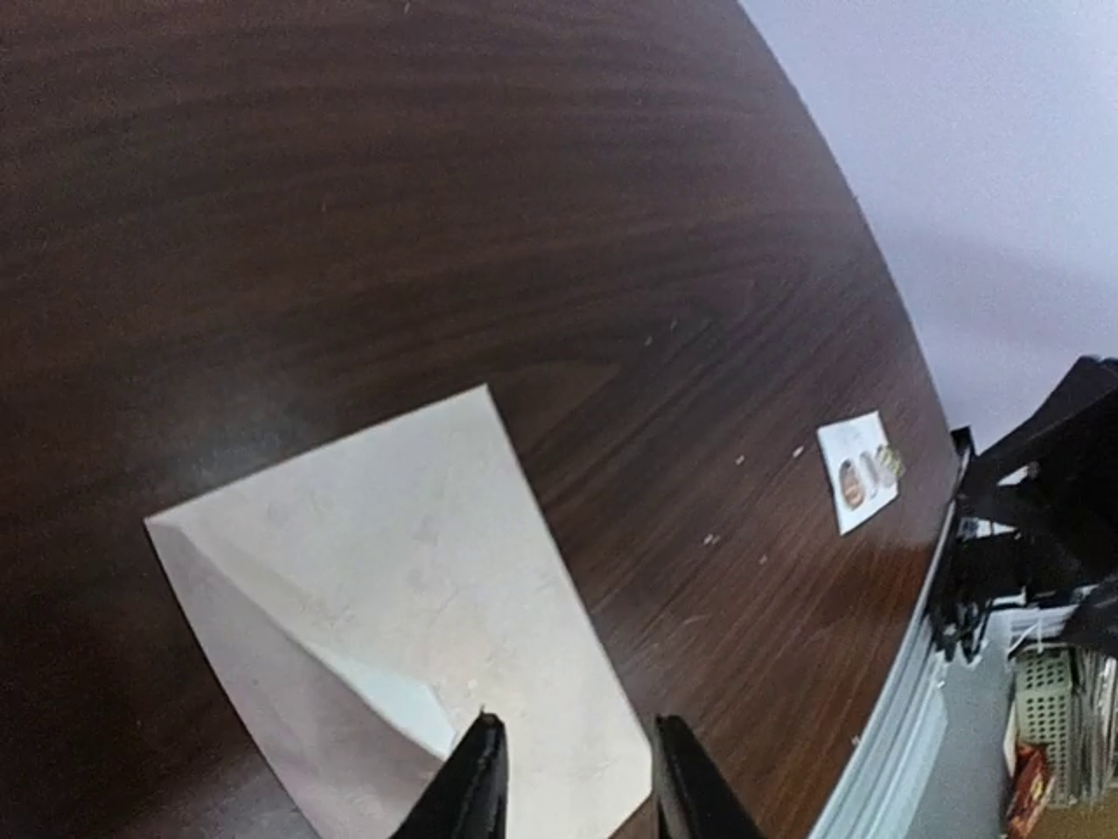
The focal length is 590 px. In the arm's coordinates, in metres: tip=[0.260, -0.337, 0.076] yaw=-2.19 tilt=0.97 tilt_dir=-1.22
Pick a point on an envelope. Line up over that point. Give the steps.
Envelope: at (400, 595)
Going straight down, the gripper lands at: (405, 694)
Offset right in the image ~ -0.002 m
Offset up in the image ~ 0.028 m
Image right, in the arm's axes = (cos(yaw), sin(yaw)) = (cos(-2.19), sin(-2.19)) = (-0.580, -0.814)
Image up, in the arm's axes = (-sin(yaw), cos(yaw)) = (0.814, -0.580)
Move = offset right * image right + offset up * image up = -0.002 * (-0.580, -0.814) + 0.028 * (0.814, -0.580) = (0.024, -0.015) m
New position = tip + move = (0.260, -0.337) + (0.024, -0.015) = (0.284, -0.352) m
Distance to move = sqrt(0.024**2 + (-0.015)**2) = 0.028 m
Lined up already (within 0.02 m)? 0.028 >= 0.02, so no
